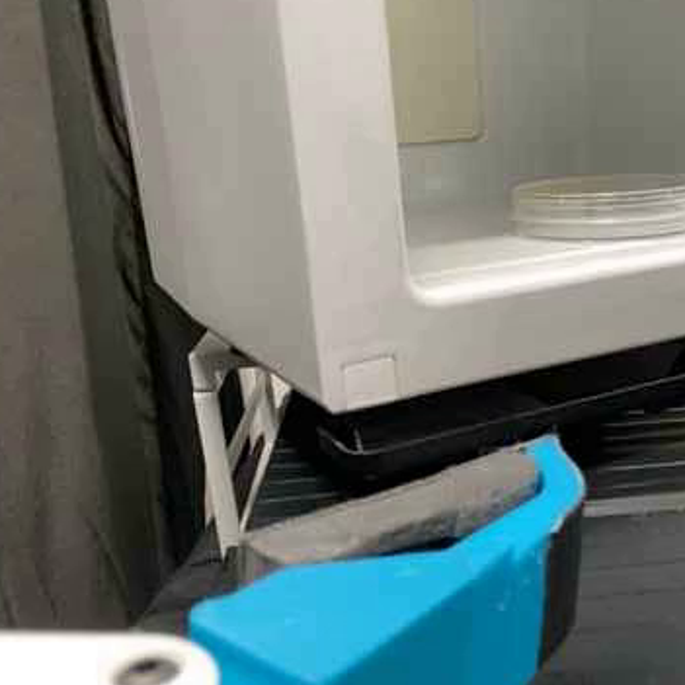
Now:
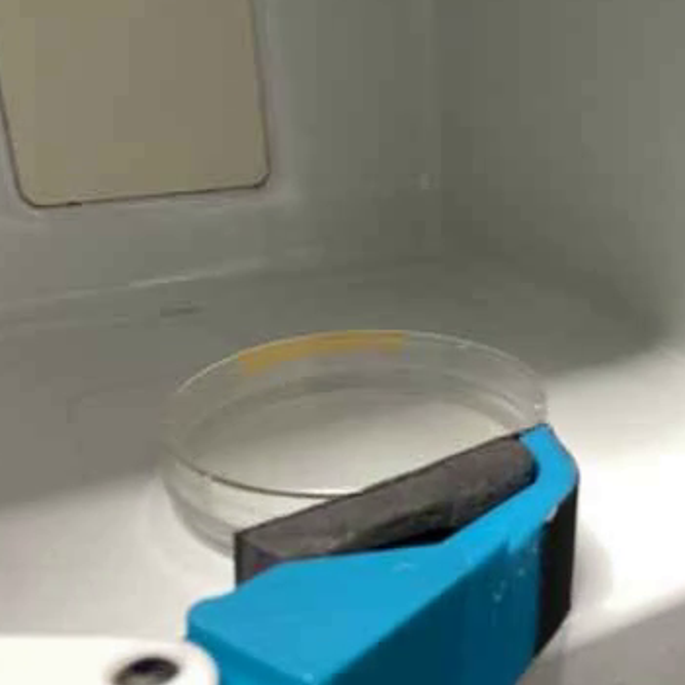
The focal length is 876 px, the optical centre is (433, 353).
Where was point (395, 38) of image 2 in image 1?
[560, 42]
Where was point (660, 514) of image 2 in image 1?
out of view
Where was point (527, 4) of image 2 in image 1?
[656, 10]
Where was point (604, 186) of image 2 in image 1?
out of view
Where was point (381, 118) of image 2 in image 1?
[551, 94]
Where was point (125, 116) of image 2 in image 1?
[402, 92]
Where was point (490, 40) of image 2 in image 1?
[628, 36]
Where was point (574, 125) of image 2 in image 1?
out of view
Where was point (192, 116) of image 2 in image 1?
[439, 92]
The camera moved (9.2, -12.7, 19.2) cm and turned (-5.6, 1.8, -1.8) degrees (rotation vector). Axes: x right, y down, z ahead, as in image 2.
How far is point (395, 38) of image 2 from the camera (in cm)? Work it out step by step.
Match in image 1: (560, 42)
Lens distortion: small
With the camera's turn undone = (560, 42) rotated by (5.6, -1.8, 1.8) degrees = (548, -53)
Shift in x = 548 - 395 = 153 px
Pixels from centre = 548 - 433 = 115 px
Depth = (focal length · move right - pixels from centre · move ahead) / shift = (876 · 9.2 - 115 · 19.2) / 153 = (8059.2 - 2208) / 153 = 5851.2 / 153 = 38.2 cm
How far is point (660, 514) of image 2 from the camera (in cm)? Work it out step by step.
Match in image 1: out of view, so can't triangulate
Depth ≈ 20.2 cm
